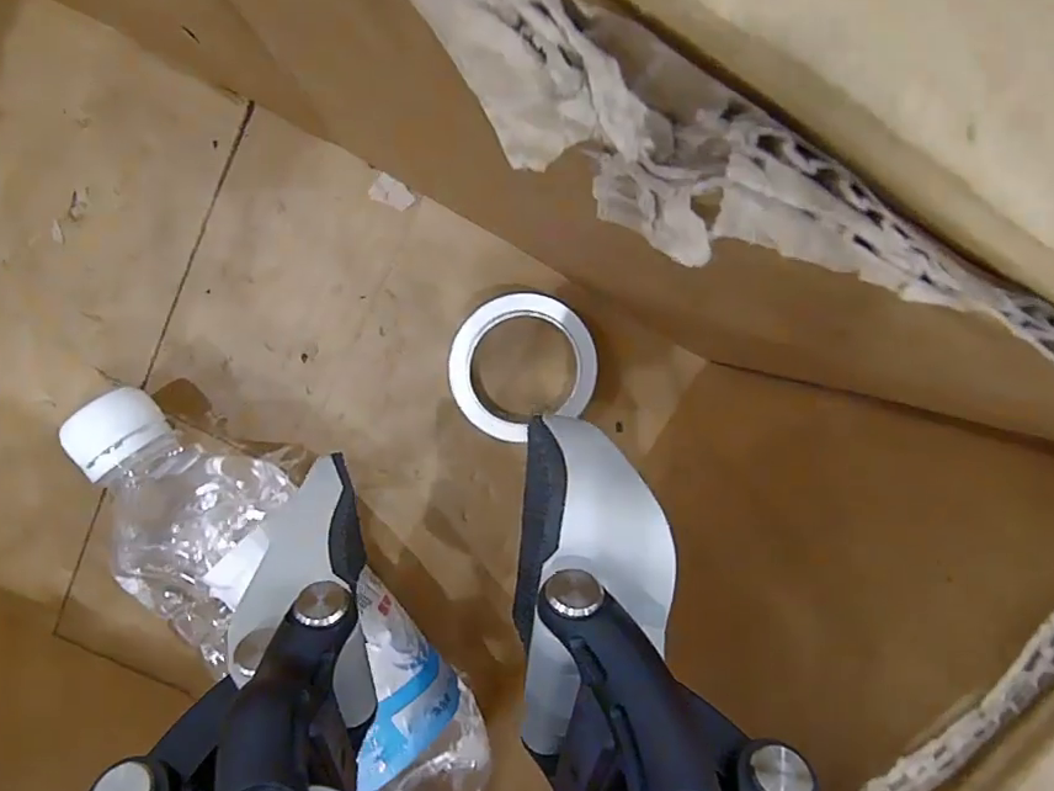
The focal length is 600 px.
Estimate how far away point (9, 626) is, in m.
0.229
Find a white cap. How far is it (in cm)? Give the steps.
Position in the image: (120, 423)
Opposite edges: (93, 401), (130, 456)
Span in the image = √((130 - 93)² + (456 - 401)²) = 66 px
Actual span ≈ 2.1 cm
Depth = focal length · actual span / span in the image = 600 · 2.1 / 66 = 19.1 cm
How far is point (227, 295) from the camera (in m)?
0.208
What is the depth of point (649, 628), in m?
0.083
